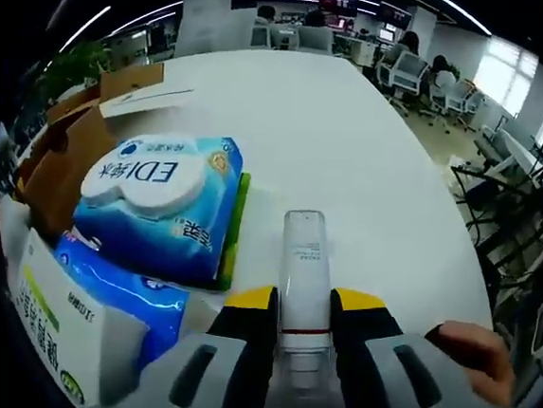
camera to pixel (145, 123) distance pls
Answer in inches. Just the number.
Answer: 11.5
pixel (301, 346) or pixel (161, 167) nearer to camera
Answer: pixel (301, 346)
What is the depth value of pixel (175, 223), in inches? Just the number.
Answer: 3.7
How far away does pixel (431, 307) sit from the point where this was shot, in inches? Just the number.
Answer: 4.3
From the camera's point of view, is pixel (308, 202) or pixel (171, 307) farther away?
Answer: pixel (308, 202)
